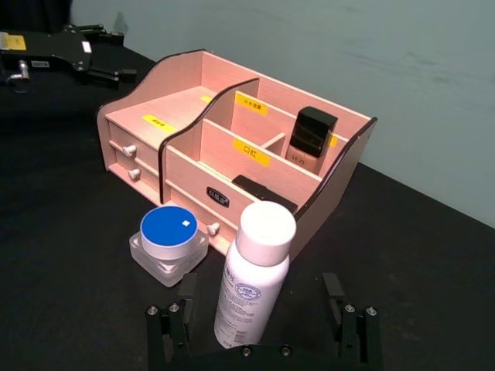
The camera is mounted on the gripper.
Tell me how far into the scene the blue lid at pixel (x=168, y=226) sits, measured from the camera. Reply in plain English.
The photo places the blue lid at pixel (x=168, y=226) at a depth of 29.0 centimeters.

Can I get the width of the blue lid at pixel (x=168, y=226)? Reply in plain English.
The real-world width of the blue lid at pixel (x=168, y=226) is close to 5.2 centimeters.

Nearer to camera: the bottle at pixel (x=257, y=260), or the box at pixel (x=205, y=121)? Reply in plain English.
Looking at the bottle at pixel (x=257, y=260) and the box at pixel (x=205, y=121), what sits nearer the lens is the bottle.

